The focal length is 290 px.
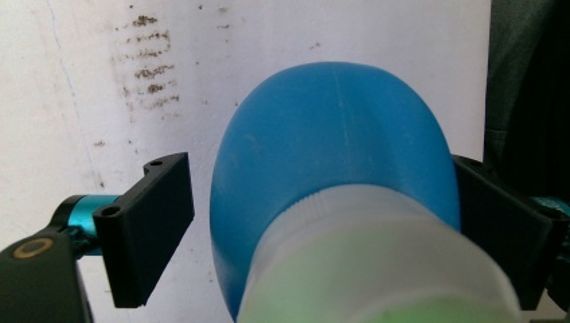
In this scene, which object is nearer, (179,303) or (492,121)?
(179,303)

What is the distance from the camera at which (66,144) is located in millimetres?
216

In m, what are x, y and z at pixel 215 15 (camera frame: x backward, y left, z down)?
(-0.198, 0.048, -0.100)

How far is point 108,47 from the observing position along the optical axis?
20.2 cm

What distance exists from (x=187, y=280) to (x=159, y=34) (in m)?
0.191

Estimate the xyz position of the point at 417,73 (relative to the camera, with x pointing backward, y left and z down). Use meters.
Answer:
(-0.208, -0.094, -0.063)

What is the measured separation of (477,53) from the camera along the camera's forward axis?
205mm

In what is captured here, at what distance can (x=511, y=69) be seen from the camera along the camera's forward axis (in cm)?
30.4

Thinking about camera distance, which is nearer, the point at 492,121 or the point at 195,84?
the point at 195,84

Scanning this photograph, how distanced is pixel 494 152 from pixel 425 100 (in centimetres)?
18.2

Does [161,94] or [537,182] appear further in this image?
[537,182]

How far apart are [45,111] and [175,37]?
11.1cm

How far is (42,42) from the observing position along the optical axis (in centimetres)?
20.1

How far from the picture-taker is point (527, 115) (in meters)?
0.291

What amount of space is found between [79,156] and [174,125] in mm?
77

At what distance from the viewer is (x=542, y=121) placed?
28.0 cm

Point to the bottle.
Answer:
[336, 167]

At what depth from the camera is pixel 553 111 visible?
0.271m
